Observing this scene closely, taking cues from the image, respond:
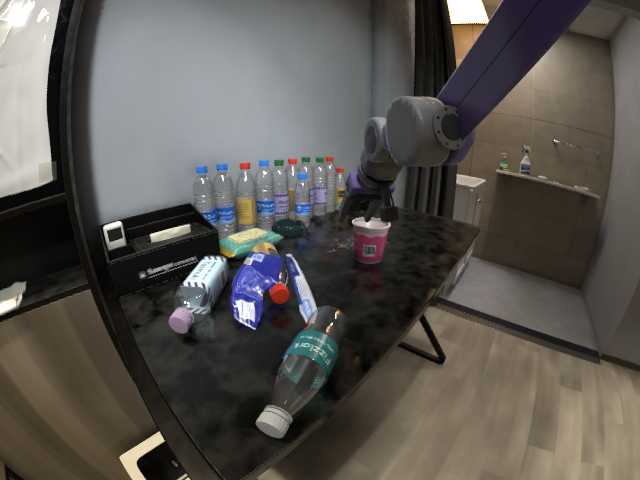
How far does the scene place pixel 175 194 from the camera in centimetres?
66.9

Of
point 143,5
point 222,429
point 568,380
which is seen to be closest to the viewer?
point 222,429

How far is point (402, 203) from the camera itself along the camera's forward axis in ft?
5.27

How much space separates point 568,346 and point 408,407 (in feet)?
4.17

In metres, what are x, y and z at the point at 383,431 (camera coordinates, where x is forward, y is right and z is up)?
(0.875, 0.259, -0.782)

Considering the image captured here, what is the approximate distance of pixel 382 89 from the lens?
118.7cm

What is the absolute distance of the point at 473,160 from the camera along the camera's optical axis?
227.3 centimetres

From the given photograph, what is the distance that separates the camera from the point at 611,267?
1150 mm

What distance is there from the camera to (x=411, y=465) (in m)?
0.71

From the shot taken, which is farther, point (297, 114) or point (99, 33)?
point (297, 114)

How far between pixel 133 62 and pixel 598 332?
2814 mm

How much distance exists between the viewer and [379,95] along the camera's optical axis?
3.968ft

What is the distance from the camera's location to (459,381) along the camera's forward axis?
108.5 cm

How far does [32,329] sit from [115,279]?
0.25 m

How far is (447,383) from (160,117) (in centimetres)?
156.4

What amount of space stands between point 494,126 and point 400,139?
2558 mm

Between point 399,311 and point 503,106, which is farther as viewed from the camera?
point 503,106

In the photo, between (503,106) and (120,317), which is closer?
(120,317)

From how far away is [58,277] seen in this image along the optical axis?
1.346 ft

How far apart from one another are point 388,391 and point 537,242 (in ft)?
7.03

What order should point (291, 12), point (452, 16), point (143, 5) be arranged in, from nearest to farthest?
point (143, 5) → point (291, 12) → point (452, 16)

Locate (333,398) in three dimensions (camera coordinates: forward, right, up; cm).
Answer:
(29.2, 1.7, -19.7)

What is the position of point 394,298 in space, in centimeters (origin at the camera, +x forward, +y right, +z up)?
(51.0, 14.9, -11.7)
